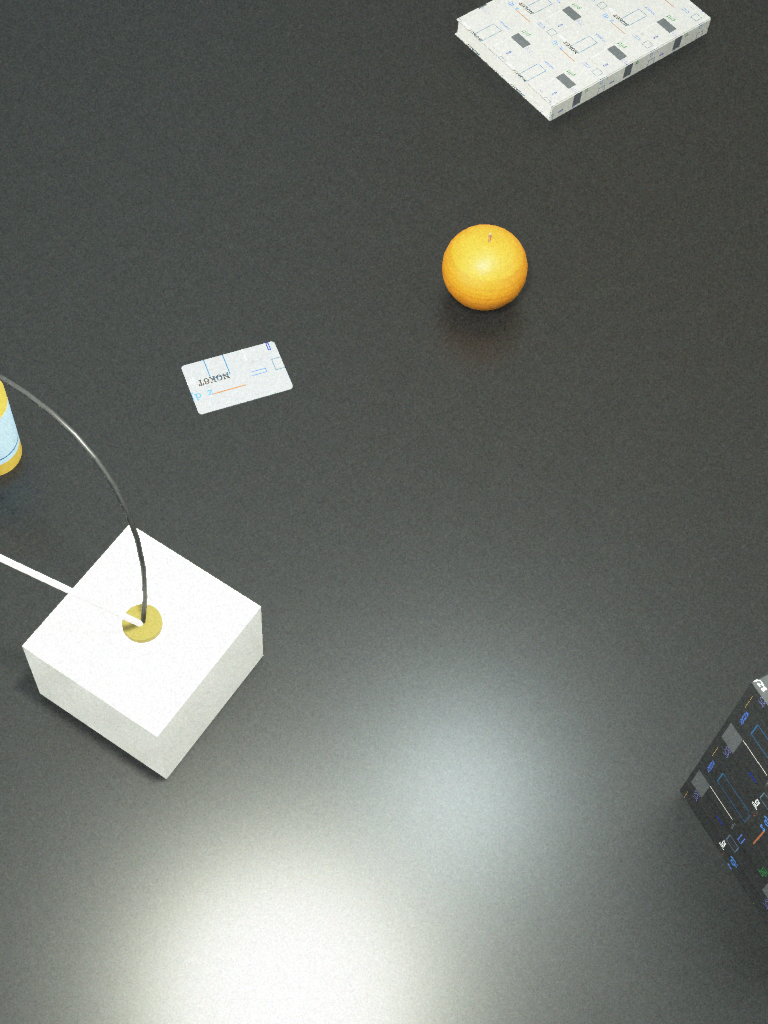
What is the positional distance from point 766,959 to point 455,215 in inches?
28.40

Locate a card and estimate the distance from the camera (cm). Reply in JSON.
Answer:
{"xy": [236, 377], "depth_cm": 129.1}

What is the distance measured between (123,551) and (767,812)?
0.50 metres

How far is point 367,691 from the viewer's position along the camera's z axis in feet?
3.77

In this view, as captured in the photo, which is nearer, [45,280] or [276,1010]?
[276,1010]

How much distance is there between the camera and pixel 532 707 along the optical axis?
115.0 centimetres

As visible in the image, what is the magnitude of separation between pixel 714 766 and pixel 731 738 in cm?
5.1

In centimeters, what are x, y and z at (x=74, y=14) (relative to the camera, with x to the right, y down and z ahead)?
(-31.6, -50.8, 150.8)

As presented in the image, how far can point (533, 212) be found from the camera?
140.5 centimetres

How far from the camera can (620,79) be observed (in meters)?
1.50

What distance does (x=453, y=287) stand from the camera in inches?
51.49

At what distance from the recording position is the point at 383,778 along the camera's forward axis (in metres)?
1.11

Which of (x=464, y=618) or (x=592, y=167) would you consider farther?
(x=592, y=167)

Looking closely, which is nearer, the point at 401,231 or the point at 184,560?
the point at 184,560

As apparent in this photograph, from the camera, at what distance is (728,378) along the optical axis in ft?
4.33

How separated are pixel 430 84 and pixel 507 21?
10.9 centimetres

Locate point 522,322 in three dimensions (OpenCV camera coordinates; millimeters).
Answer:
(126, -172, 1338)

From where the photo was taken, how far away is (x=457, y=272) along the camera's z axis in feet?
4.25
